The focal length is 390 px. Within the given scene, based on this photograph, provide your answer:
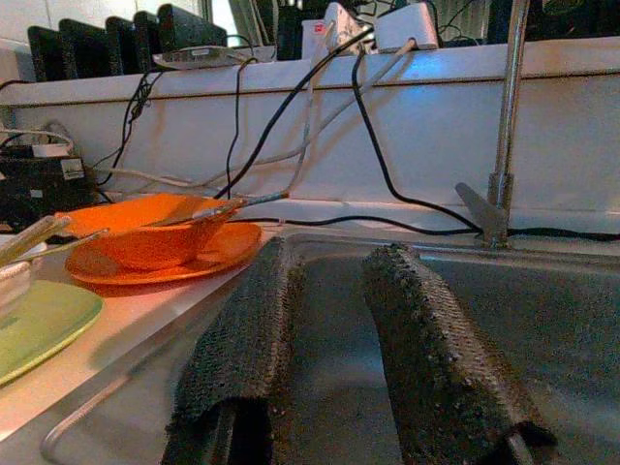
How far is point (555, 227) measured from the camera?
0.485 meters

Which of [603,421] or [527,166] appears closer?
[603,421]

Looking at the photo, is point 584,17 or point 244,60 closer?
point 584,17

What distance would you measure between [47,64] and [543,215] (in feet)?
2.915

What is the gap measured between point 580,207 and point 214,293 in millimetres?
450

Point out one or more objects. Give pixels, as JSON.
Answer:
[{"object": "orange bowl", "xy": [145, 233]}]

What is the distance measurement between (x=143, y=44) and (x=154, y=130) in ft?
0.525

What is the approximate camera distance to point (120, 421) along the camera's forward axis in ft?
0.690

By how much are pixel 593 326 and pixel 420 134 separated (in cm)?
29.1

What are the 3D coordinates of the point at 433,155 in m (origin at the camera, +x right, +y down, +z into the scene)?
(0.165, -0.098, 0.508)

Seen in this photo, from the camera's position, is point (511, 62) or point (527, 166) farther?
point (527, 166)

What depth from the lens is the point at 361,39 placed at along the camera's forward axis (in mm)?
515

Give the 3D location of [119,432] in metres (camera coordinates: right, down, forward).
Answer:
(-0.098, 0.105, 0.203)

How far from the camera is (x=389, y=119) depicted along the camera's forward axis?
0.514 metres

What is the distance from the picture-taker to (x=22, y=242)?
18.8 centimetres

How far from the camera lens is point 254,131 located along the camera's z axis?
22.86 inches

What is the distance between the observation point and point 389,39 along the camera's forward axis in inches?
18.34

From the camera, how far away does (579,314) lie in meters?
0.409
